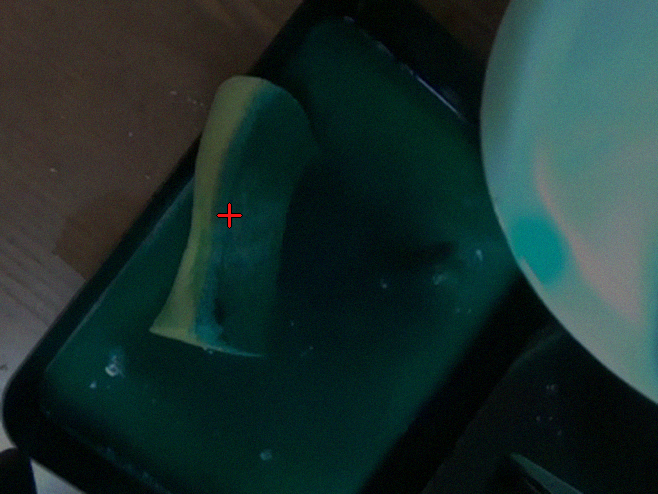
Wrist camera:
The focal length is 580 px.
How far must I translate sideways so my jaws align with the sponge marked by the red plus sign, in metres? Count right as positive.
-0.013
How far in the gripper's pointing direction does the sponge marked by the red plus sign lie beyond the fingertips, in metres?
0.161
